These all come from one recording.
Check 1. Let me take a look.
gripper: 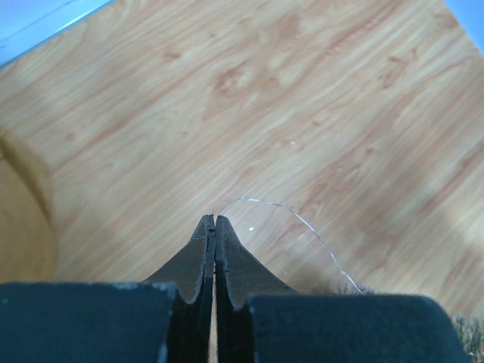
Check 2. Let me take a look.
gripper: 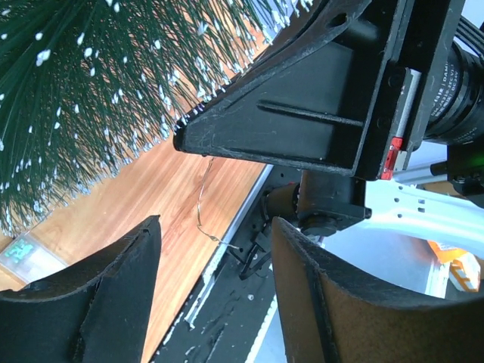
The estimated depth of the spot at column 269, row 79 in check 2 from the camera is 5 inches.
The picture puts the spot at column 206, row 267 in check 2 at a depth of 16 inches.
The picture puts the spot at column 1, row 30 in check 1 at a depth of 13 inches.
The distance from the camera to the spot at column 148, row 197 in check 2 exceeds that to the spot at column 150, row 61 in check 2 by 11 inches.
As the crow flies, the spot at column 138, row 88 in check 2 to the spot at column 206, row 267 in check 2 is 13 inches.
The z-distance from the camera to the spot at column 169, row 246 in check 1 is 14 inches.
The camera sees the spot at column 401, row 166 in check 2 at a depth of 6 inches.
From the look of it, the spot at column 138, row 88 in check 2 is 4 inches from the camera.
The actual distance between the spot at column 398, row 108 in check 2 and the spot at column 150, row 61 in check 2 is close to 4 inches.
